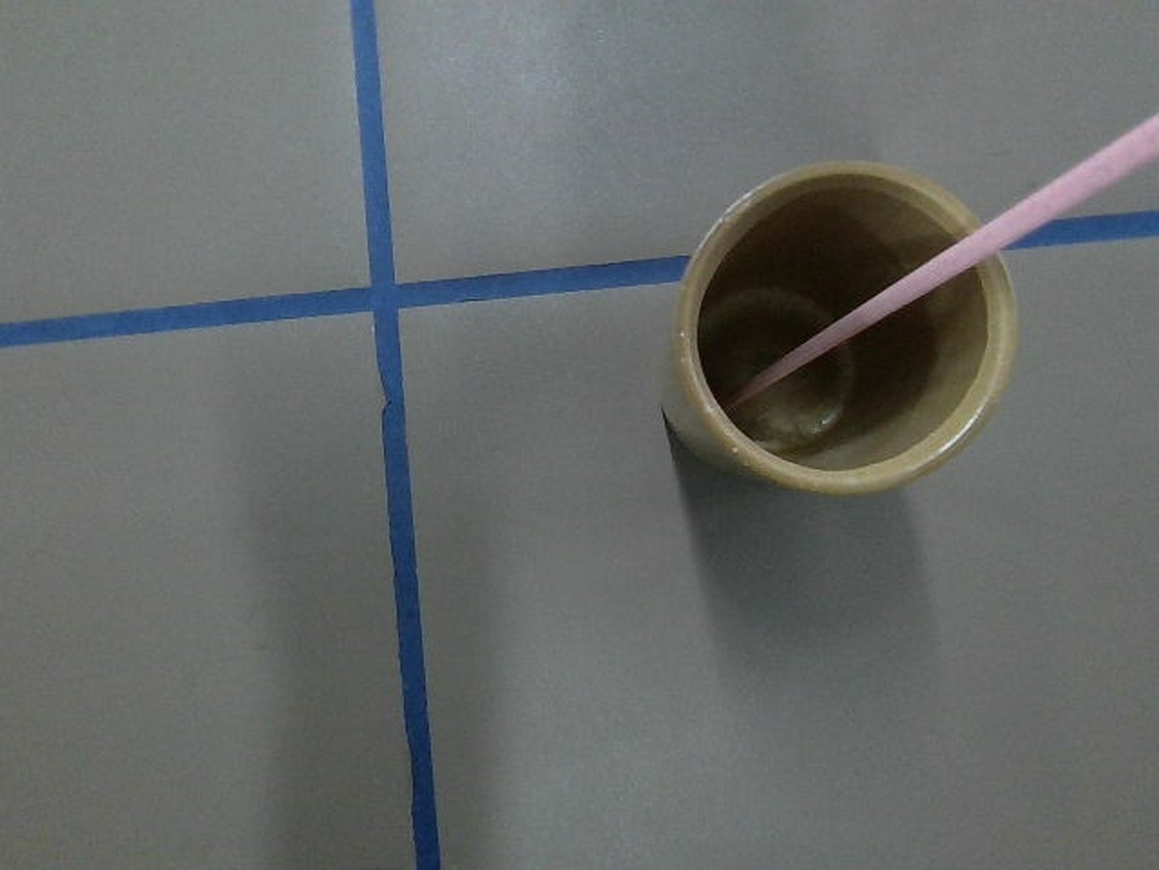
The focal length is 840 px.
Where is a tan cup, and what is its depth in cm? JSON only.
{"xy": [826, 234], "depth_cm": 25.0}
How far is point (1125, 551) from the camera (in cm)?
32.6
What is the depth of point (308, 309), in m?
0.346
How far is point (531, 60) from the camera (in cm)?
34.2
